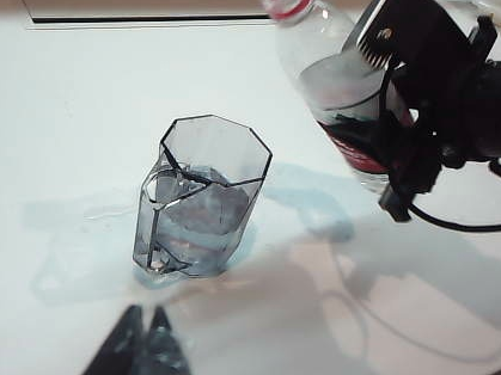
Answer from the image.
Operator: Reading the picture as a north-up map, is the bottle at (x=319, y=55) further north than the mug?
Robot: Yes.
Operator: To have a horizontal scan of the image reach the mug before the bottle at (x=319, y=55), should it begin at the right or left edge?
Robot: Left.
Operator: Tap the bottle at (x=319, y=55) on its right side, camera view. Does the bottle at (x=319, y=55) end up closer or farther, relative to the mug?
Robot: Closer.
